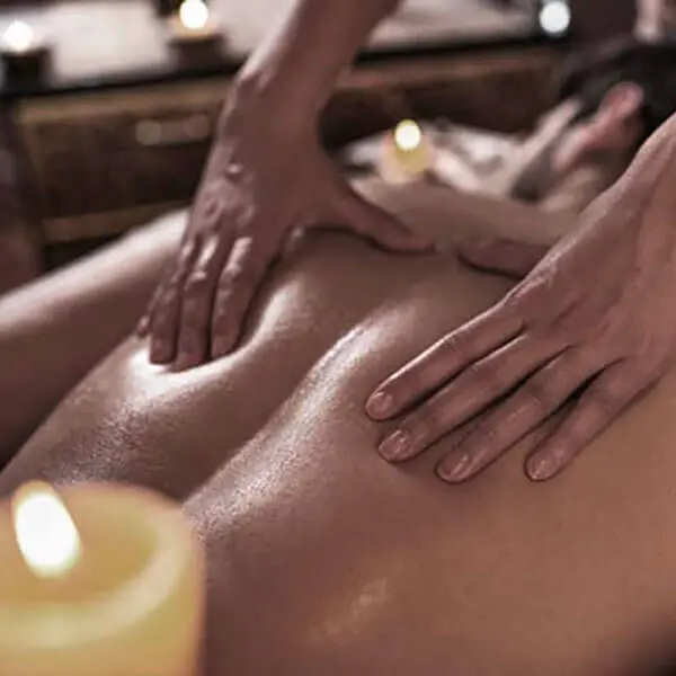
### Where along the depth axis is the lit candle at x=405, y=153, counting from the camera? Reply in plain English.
Depth: 2.40 m.

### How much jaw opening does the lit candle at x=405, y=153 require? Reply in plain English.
Looks like 0.06 m.

